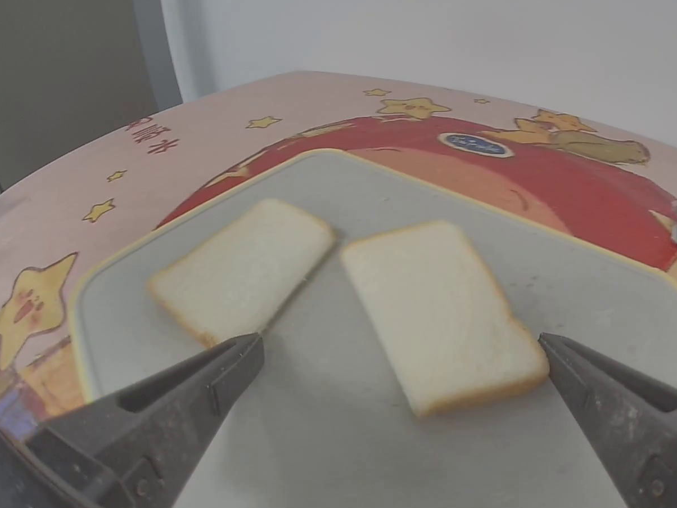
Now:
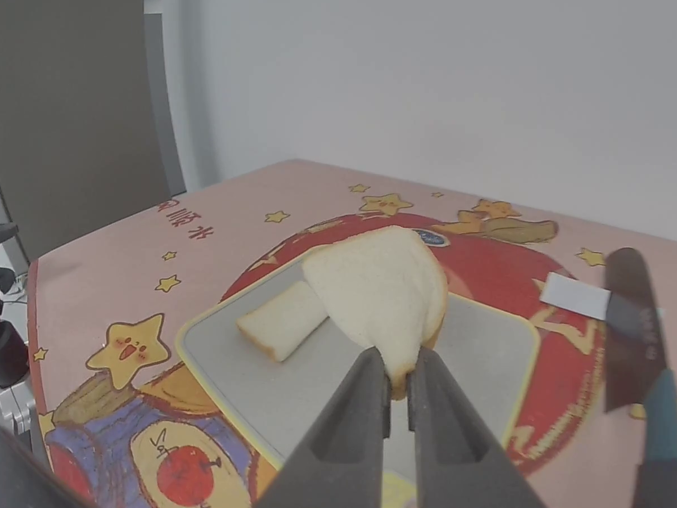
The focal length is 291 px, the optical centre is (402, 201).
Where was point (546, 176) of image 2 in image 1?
[622, 90]
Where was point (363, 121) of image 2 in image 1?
[383, 20]
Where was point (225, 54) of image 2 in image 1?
out of view
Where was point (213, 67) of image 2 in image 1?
out of view
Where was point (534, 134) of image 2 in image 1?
[610, 32]
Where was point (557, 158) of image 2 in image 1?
[638, 66]
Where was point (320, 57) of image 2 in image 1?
out of view
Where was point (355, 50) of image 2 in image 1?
out of view
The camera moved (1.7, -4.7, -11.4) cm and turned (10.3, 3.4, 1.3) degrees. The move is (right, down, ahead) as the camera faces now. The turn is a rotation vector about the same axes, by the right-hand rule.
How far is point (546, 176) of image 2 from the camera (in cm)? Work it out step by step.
Match in image 1: (622, 90)
Lens distortion: too large to triangulate
Depth ≈ 43.9 cm
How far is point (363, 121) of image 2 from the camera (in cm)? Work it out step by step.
Match in image 1: (383, 20)
Lens distortion: too large to triangulate
Depth ≈ 58.0 cm
